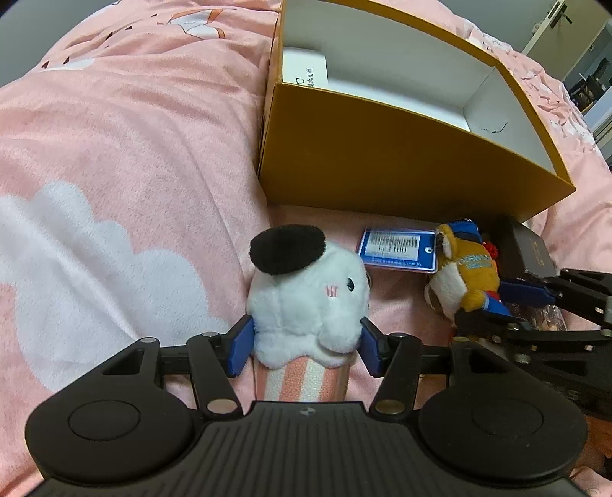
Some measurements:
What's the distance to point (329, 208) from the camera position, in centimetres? About 22.2cm.
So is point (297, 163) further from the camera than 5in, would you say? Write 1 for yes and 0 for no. 1
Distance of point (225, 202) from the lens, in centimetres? About 16.0cm.
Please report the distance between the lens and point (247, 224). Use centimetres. About 16.5cm.
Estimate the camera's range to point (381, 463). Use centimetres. About 4.3cm.
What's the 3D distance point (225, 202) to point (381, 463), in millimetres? About 150mm.
